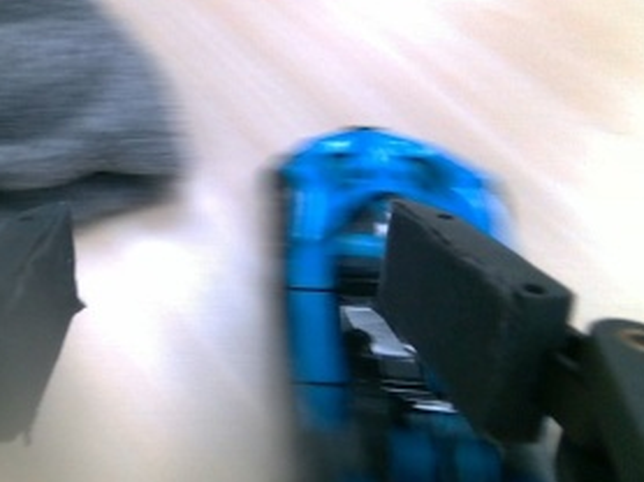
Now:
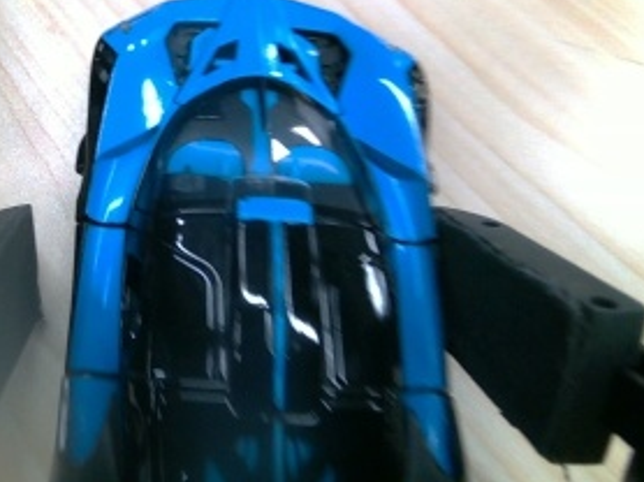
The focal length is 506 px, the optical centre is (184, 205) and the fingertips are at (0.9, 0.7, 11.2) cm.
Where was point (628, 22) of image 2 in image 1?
[613, 105]
